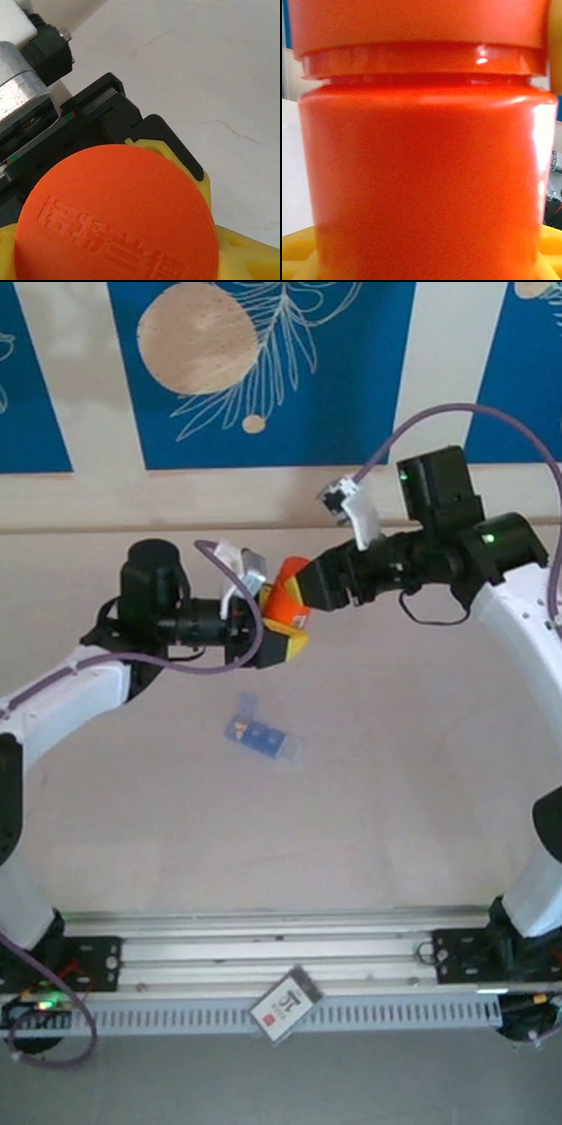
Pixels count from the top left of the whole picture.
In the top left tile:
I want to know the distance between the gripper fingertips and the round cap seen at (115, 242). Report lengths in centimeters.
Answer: 2.4
